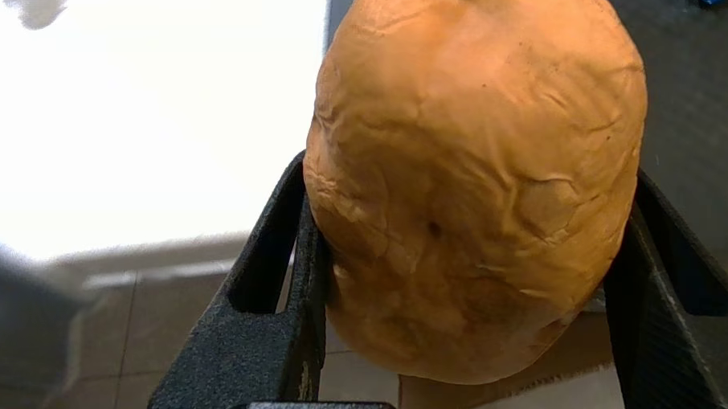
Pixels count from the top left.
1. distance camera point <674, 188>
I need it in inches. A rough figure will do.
~11 inches
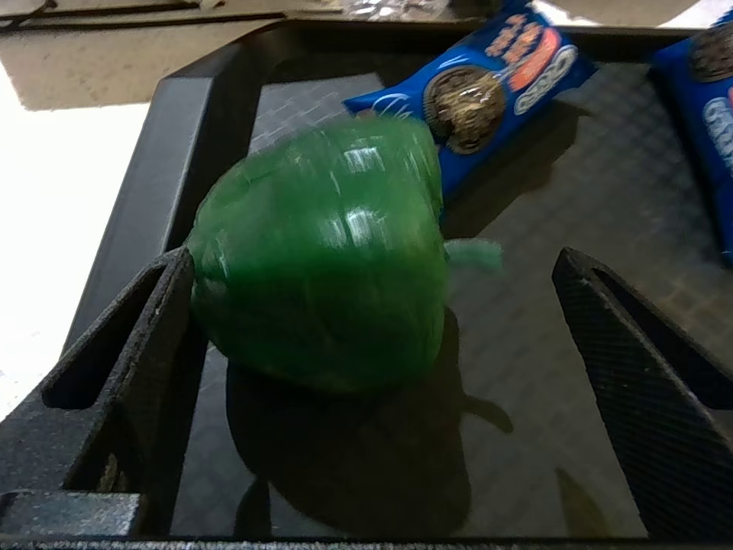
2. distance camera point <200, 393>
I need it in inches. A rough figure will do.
~7 inches
